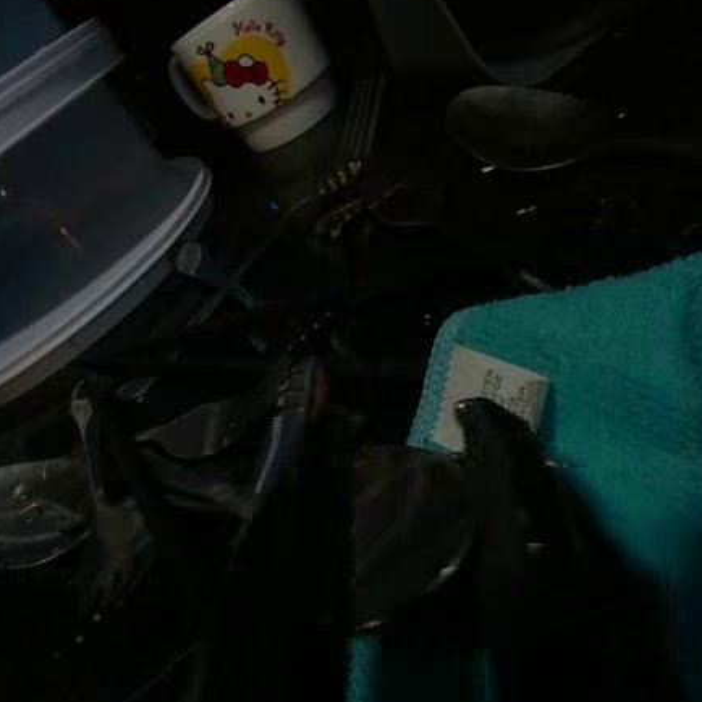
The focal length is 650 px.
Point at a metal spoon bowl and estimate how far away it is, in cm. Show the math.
Location: (526, 123)
Edges: (445, 128), (605, 128)
Apparent size = 605 - 445 = 160 px
Real size ≈ 6.2 cm
Distance = focal length · real size / apparent size = 650 · 6.2 / 160 = 25.2 cm
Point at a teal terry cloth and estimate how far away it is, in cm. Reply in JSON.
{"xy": [696, 469], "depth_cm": 8.9}
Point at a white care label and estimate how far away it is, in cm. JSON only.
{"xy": [471, 374], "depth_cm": 14.0}
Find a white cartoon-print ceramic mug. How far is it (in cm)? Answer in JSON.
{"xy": [249, 65], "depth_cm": 39.8}
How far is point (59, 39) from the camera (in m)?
0.32
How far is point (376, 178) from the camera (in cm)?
30.0
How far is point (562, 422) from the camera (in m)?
0.12
